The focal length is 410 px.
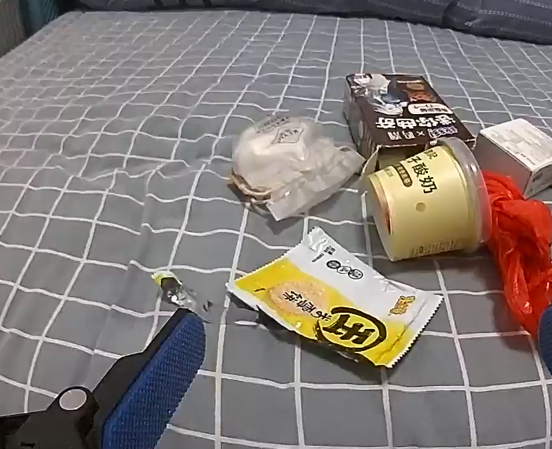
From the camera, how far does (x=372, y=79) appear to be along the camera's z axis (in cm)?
41.6

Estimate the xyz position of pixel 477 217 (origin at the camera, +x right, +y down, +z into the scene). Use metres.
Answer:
(0.129, -0.003, 0.243)

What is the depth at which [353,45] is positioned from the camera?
0.661 metres

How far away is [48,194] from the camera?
0.353 meters

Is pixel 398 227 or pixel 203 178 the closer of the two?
pixel 398 227

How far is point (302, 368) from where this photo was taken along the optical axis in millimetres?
229

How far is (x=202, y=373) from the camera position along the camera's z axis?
228 mm

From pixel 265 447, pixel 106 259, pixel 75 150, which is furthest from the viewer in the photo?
pixel 75 150

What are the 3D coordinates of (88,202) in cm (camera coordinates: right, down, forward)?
(-17.1, -1.7, 34.5)

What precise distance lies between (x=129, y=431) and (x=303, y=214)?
270mm

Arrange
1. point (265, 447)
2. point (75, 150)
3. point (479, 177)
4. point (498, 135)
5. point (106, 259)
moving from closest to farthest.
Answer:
1. point (265, 447)
2. point (479, 177)
3. point (106, 259)
4. point (498, 135)
5. point (75, 150)

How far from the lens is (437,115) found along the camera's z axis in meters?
0.350

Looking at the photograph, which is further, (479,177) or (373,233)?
(373,233)

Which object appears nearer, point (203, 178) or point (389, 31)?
point (203, 178)

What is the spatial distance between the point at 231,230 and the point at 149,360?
224 millimetres

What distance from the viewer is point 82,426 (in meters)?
0.067

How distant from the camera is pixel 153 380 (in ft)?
0.278

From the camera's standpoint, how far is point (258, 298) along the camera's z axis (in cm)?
24.8

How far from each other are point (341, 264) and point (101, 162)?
26.9 cm

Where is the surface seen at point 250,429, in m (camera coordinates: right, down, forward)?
(-0.019, 0.112, 0.209)

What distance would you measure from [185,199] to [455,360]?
23.9 centimetres

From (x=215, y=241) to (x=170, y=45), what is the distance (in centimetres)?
52.8

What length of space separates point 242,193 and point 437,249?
0.530 feet
